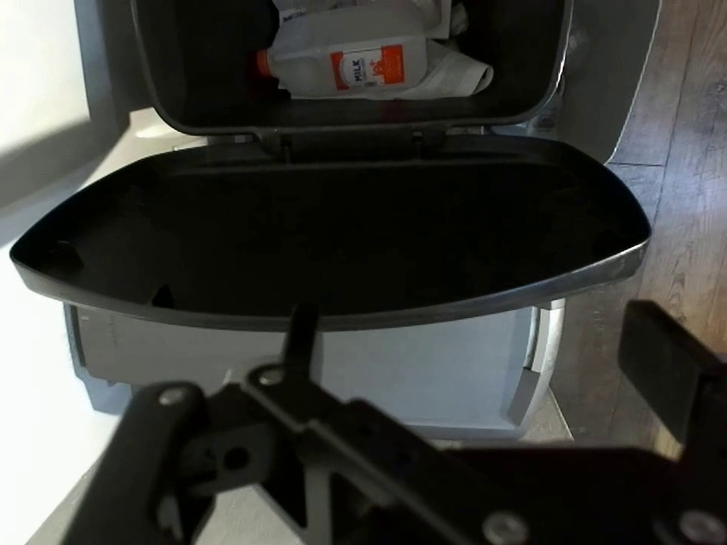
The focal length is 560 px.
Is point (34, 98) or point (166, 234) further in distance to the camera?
point (34, 98)

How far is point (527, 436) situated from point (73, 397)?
20.29 inches

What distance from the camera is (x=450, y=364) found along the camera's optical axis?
559 mm

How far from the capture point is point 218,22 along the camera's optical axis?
0.709m

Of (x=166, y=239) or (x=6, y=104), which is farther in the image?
(x=6, y=104)

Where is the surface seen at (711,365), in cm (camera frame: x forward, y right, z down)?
(12.5, 7.9, 2.1)

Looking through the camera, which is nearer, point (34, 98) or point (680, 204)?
point (34, 98)

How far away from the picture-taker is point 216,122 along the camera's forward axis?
1.903 feet

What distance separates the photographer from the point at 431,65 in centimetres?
85.4

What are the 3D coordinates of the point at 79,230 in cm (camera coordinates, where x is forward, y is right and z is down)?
(41.5, -21.0, -3.1)

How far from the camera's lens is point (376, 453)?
0.282ft

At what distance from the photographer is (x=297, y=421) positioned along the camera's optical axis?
10.0 centimetres

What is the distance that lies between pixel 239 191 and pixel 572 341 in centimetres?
98.1

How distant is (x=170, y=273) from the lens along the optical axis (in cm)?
36.0

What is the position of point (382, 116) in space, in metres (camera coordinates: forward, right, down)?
(0.592, 0.021, -0.167)

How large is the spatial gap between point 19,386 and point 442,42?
2.643ft

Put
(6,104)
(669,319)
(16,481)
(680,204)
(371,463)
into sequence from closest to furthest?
(371,463) < (669,319) < (6,104) < (16,481) < (680,204)

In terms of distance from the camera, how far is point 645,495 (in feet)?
0.279

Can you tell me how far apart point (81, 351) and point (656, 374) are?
1.859 ft

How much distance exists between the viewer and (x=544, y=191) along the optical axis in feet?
1.504

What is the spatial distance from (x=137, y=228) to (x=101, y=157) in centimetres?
21.2

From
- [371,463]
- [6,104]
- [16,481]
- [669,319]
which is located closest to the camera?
[371,463]

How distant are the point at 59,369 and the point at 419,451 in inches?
22.43
